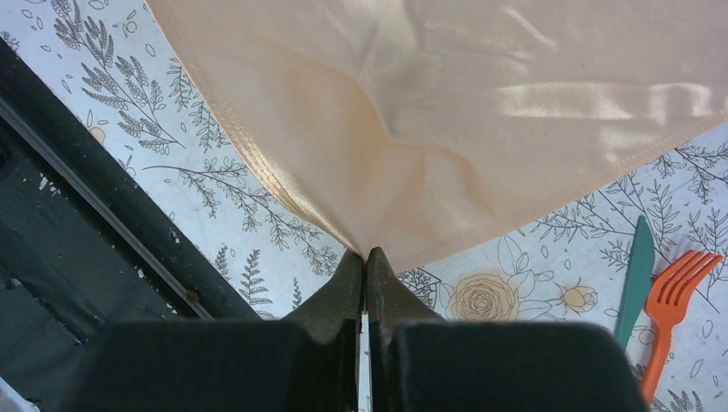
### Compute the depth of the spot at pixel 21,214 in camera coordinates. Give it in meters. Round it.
It's roughly 0.23 meters from the lens.

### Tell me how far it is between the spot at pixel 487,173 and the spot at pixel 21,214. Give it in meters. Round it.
I'd say 0.28 meters.

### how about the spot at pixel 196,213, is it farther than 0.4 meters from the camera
no

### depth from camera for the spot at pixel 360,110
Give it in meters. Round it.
Close to 0.20 meters.

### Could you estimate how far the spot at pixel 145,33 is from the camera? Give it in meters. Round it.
It's roughly 0.21 meters from the lens.

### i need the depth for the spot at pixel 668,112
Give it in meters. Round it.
0.20 meters or so.

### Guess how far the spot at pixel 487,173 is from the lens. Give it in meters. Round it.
It's roughly 0.21 meters from the lens.

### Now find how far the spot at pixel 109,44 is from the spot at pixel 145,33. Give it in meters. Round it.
Approximately 0.02 meters.

